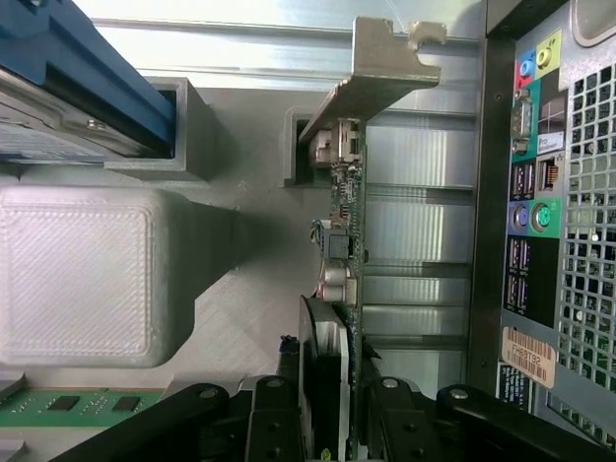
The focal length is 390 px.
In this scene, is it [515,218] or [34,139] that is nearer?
[34,139]

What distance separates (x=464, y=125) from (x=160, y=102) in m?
0.152

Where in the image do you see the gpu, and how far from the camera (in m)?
(341, 249), 0.134 m

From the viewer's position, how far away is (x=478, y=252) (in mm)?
191

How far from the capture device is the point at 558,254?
155 millimetres

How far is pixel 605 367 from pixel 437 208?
0.102m

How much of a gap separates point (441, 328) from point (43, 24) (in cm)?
20.5

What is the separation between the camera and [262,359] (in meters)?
0.202

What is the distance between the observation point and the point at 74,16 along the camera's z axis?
87mm

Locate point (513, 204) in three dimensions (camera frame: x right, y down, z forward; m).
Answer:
(0.099, -0.013, 0.187)

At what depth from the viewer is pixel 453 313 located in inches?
8.25

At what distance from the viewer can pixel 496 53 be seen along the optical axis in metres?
0.188

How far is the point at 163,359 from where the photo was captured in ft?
0.199

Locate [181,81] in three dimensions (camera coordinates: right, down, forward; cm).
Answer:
(-5.1, -6.0, 15.6)

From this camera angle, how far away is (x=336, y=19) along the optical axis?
0.203 m

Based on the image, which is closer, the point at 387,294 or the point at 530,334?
the point at 530,334

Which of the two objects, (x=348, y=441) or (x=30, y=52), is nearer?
(x=30, y=52)

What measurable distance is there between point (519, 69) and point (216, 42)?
0.151m
